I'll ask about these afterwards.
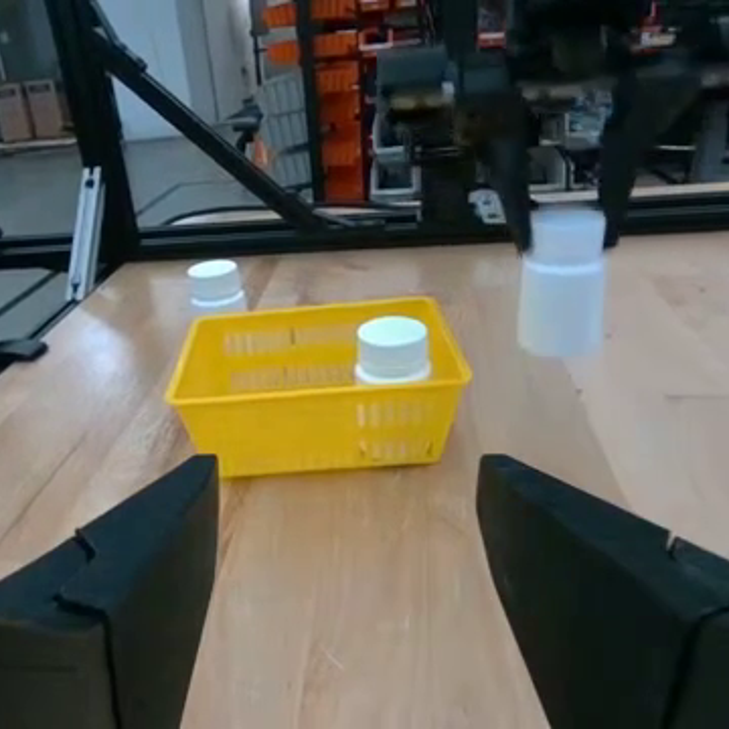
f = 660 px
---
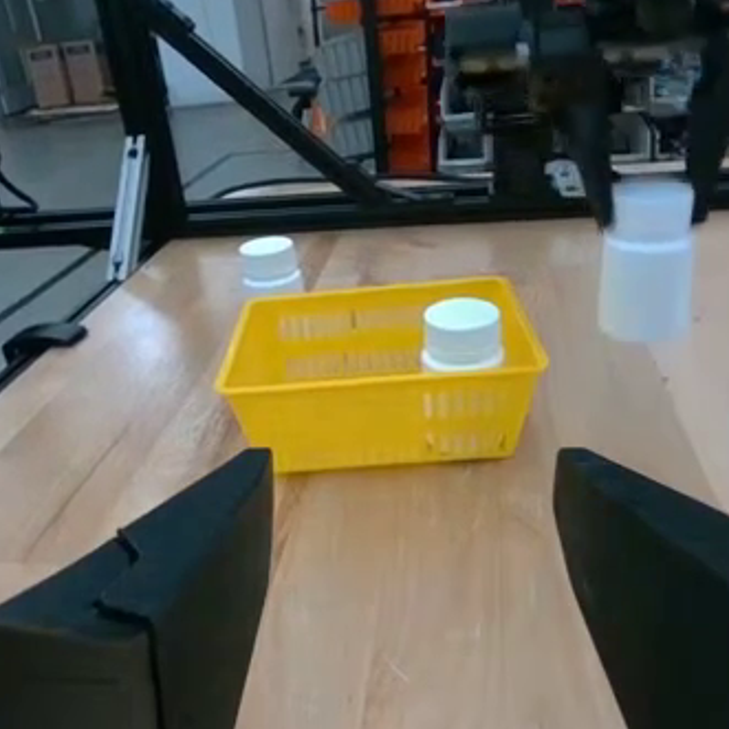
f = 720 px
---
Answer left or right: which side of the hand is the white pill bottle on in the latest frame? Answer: right
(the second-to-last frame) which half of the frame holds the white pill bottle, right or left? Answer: right
